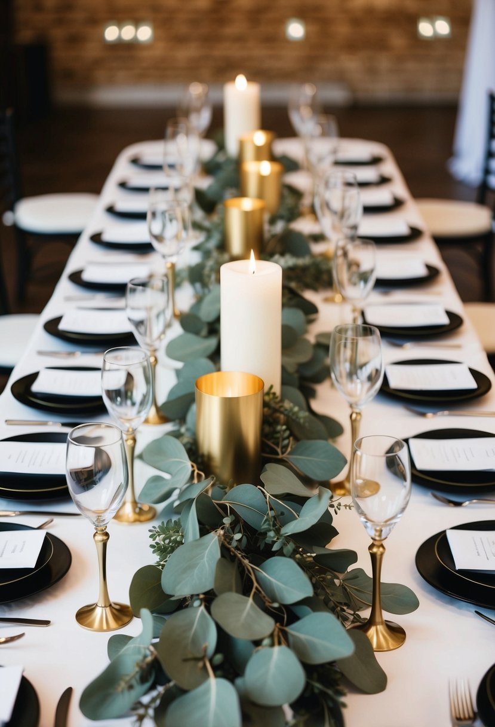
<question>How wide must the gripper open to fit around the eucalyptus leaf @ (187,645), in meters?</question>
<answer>about 0.06 m</answer>
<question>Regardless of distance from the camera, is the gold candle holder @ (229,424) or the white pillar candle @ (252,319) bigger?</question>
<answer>the white pillar candle</answer>
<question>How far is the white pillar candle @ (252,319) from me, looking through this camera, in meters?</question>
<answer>about 1.59 m</answer>
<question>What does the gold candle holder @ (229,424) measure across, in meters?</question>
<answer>about 0.07 m</answer>
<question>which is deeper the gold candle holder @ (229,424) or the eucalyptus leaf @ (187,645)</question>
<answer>the gold candle holder</answer>
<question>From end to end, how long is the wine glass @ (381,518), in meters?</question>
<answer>about 0.21 m</answer>
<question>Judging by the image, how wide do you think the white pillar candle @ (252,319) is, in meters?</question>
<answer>about 0.07 m</answer>
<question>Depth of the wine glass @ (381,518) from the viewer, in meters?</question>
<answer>about 1.32 m</answer>
